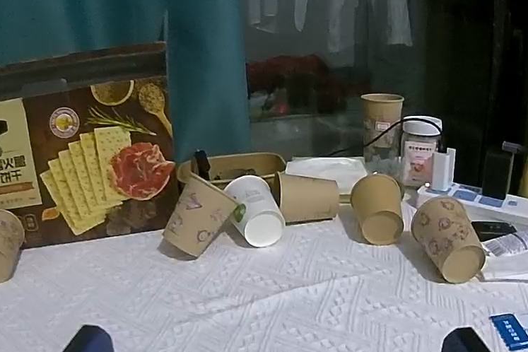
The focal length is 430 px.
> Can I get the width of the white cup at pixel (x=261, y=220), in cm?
5.7 cm
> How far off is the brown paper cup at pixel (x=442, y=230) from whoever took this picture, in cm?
45.3 cm
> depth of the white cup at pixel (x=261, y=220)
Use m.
0.541 m
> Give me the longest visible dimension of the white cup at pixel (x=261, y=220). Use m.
0.101 m
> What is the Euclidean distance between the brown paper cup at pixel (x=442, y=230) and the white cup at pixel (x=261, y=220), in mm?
220 mm
